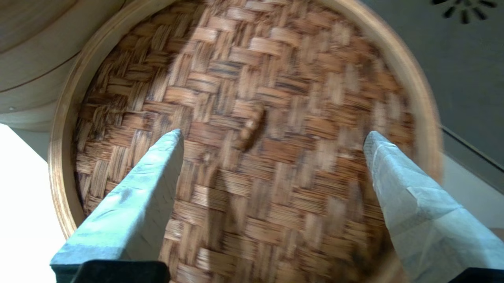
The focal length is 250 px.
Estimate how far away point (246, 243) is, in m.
0.16
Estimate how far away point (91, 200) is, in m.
0.17
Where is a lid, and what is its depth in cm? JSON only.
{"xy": [252, 70], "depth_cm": 17.9}
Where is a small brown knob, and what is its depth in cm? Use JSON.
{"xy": [250, 129], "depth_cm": 16.8}
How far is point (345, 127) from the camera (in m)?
0.17
